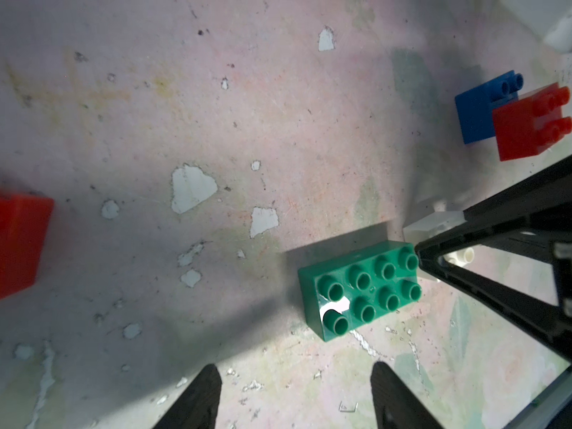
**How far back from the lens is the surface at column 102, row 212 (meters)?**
I'd say 0.096 meters.

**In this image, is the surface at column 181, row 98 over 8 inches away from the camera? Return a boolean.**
False

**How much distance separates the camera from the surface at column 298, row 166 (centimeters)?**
It's 12.3 centimeters away.

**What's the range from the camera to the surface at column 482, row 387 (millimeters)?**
Depth: 183 millimeters.

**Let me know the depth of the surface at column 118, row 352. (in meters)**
About 0.098 meters from the camera.

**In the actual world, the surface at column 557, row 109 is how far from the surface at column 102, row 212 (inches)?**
Roughly 9.3 inches in a straight line.

